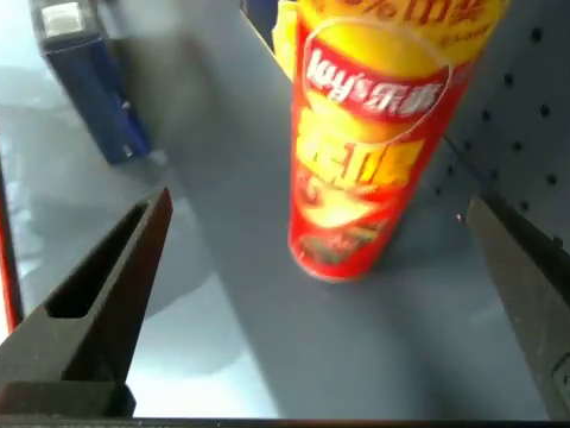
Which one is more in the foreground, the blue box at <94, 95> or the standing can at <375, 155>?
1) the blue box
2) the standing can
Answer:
2
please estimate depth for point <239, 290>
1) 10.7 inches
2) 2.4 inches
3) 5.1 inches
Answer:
1
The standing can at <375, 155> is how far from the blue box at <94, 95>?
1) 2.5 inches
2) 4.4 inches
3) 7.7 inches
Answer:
3
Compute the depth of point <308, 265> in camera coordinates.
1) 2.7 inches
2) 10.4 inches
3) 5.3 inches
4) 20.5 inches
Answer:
2
